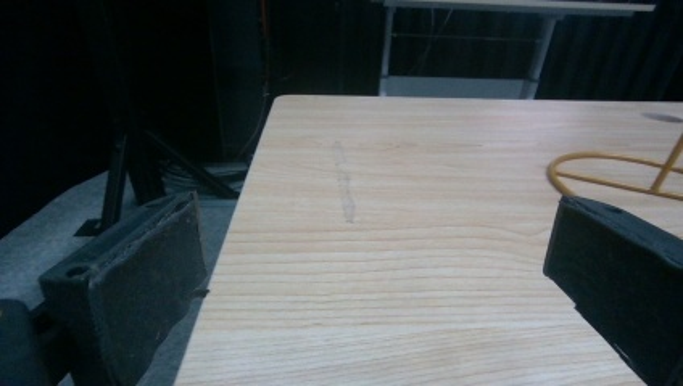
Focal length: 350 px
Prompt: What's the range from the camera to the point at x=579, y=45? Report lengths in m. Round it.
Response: 2.08 m

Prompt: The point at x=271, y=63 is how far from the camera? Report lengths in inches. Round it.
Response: 76 in

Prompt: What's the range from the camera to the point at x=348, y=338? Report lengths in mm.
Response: 161 mm

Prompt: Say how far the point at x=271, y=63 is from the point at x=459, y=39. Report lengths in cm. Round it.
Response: 104 cm

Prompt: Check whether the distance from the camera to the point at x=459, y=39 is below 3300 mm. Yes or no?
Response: Yes

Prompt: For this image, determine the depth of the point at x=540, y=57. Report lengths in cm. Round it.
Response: 165 cm

